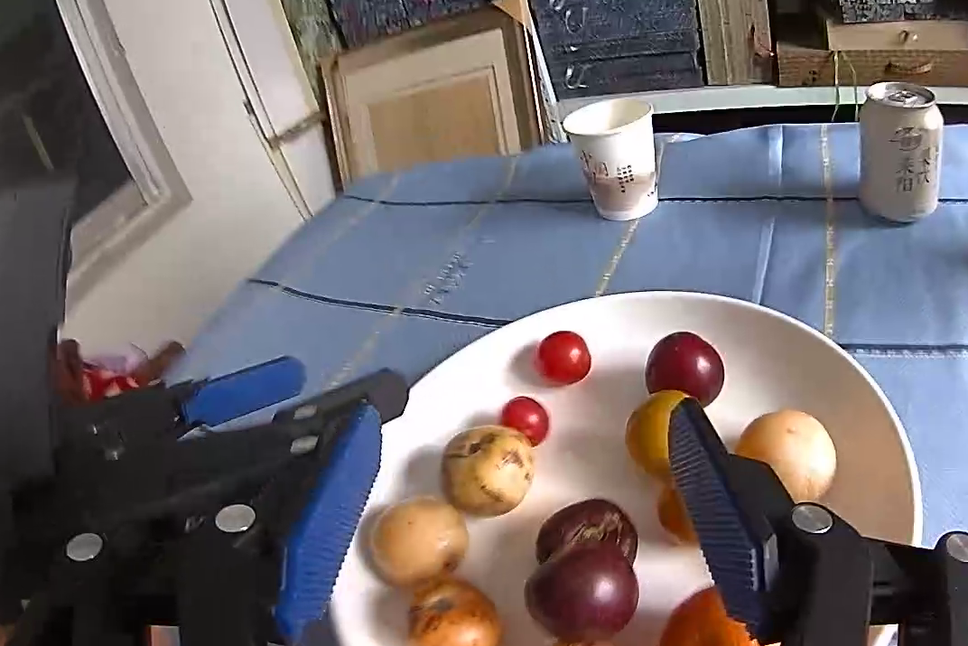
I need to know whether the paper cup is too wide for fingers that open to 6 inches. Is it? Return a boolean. False
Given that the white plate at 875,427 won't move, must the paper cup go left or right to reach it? Right
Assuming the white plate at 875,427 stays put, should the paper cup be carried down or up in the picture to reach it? Down
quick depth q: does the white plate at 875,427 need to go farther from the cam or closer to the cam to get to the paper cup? Farther
